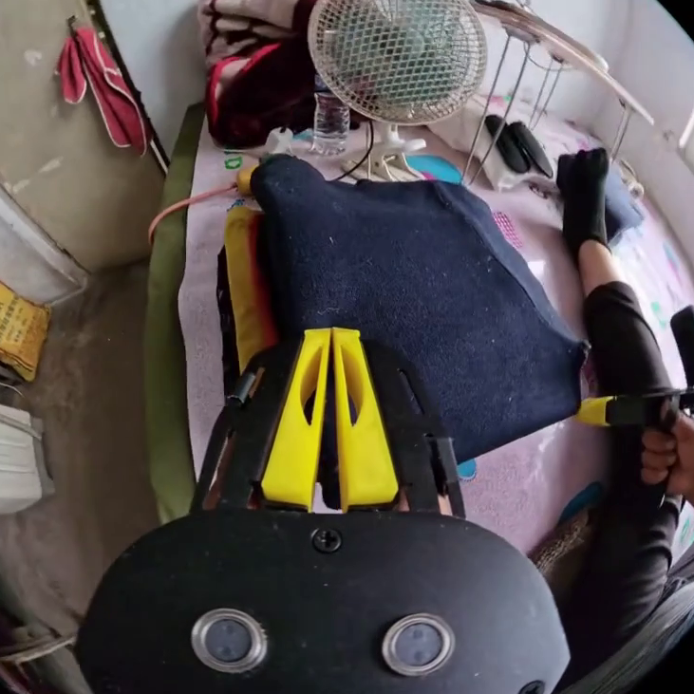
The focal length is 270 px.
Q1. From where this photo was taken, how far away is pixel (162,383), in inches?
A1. 11.6 in.

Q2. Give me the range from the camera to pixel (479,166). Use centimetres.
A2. 49.2 cm.

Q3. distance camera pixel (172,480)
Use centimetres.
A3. 25.4 cm.

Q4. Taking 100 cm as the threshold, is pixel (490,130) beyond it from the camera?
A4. No.

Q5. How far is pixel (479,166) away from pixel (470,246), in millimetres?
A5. 440 mm.

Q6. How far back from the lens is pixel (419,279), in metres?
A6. 0.215 m.

